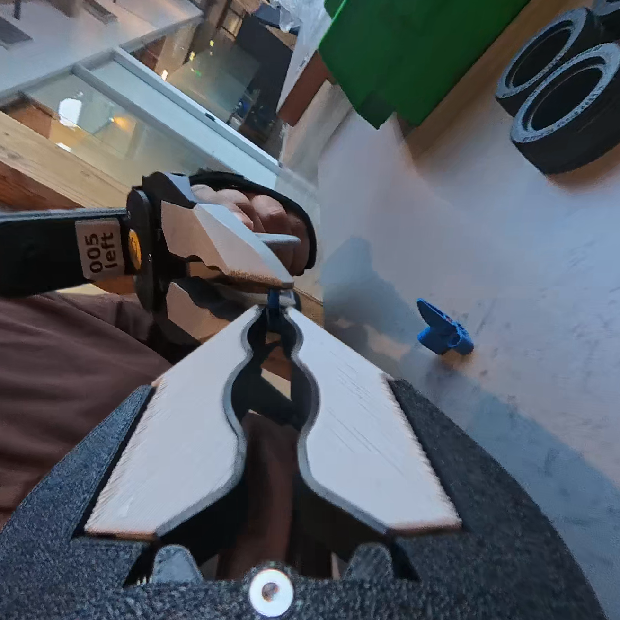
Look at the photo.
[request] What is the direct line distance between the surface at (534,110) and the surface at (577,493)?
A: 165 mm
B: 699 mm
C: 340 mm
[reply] A: 165 mm
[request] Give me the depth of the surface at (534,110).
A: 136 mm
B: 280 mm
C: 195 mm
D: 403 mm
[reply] C: 195 mm
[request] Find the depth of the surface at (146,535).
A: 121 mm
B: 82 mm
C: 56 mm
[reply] C: 56 mm
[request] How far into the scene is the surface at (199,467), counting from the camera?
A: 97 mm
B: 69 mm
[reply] B: 69 mm
